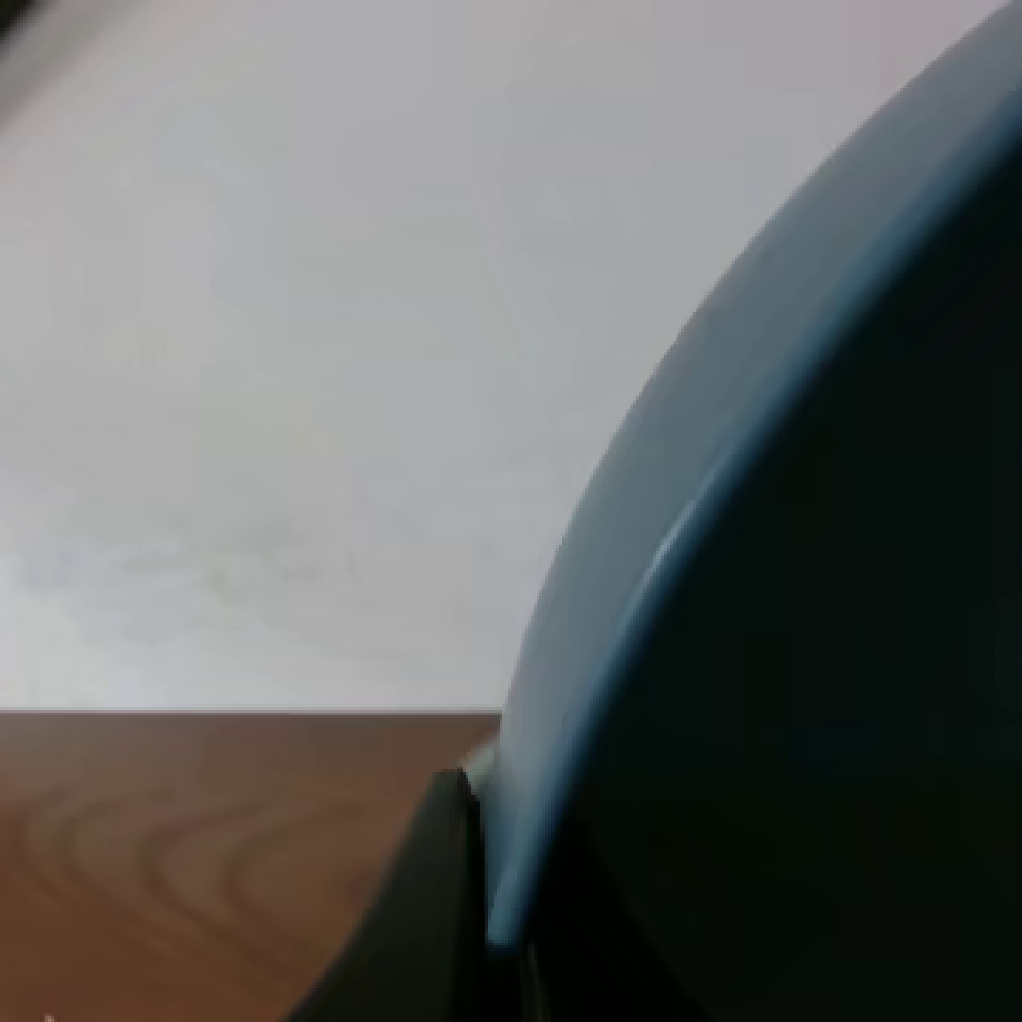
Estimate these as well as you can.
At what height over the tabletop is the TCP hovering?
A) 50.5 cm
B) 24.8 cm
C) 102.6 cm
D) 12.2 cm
B
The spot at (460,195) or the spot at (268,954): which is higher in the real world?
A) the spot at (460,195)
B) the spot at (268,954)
A
